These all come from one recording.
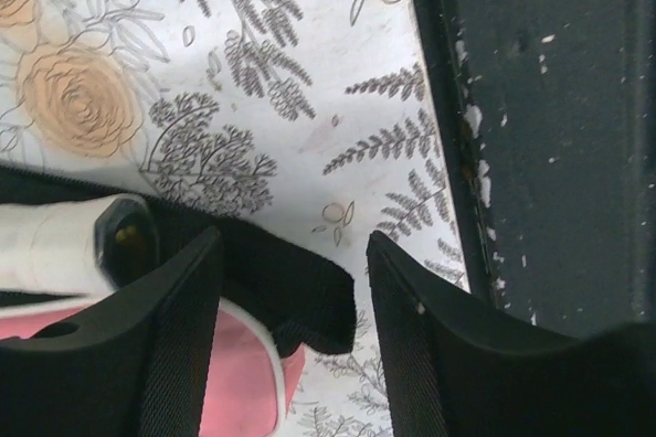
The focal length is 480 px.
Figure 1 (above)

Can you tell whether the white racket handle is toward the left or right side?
left
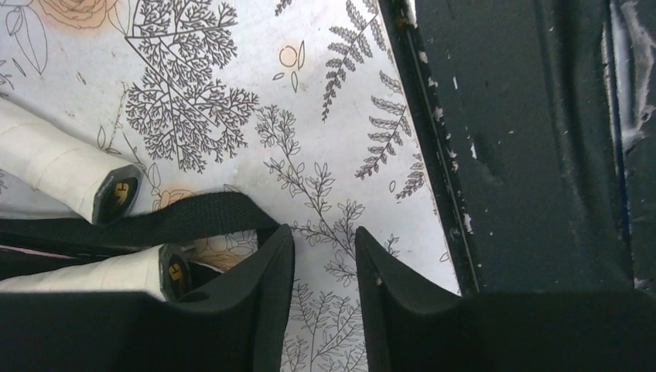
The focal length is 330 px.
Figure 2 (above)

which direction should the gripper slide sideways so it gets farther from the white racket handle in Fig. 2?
right
